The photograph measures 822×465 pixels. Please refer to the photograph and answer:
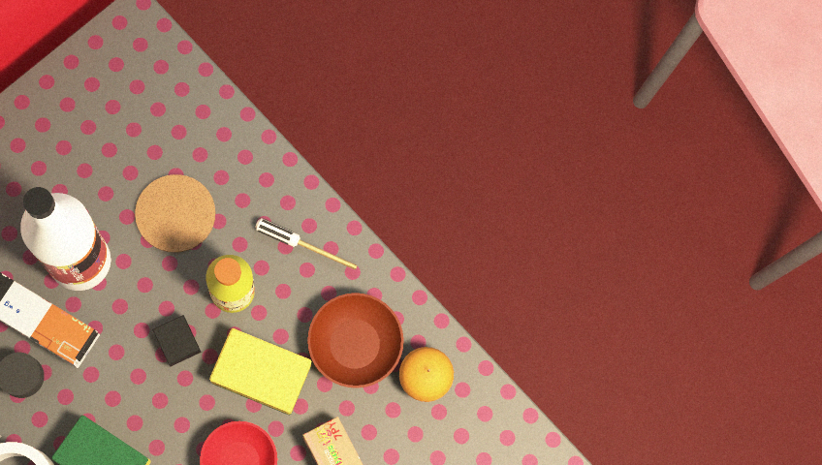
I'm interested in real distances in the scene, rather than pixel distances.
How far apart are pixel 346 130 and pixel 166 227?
80.6 centimetres

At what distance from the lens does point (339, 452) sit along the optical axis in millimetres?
1758

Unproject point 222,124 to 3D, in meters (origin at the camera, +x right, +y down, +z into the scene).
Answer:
(-0.238, -0.136, 1.877)

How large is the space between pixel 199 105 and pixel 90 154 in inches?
5.85

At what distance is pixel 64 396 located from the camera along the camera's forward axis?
5.865 ft

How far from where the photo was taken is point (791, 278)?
8.540ft

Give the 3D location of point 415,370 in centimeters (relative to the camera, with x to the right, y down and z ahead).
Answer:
(0.5, 16.4, 176.8)

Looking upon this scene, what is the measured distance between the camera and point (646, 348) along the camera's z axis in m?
2.556

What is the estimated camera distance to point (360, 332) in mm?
1827

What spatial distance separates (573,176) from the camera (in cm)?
261.5

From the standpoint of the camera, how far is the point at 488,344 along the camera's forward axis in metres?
2.537

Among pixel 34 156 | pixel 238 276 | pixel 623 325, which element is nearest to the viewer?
pixel 238 276

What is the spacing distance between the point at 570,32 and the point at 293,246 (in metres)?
1.012

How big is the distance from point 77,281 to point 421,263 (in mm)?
898

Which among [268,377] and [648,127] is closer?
[268,377]

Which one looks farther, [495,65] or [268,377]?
[495,65]

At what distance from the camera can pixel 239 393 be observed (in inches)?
70.27

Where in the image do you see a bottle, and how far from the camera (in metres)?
[64,239], 1.614 metres

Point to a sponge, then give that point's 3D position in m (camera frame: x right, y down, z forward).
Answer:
(261, 371), at (-0.179, 0.166, 1.776)
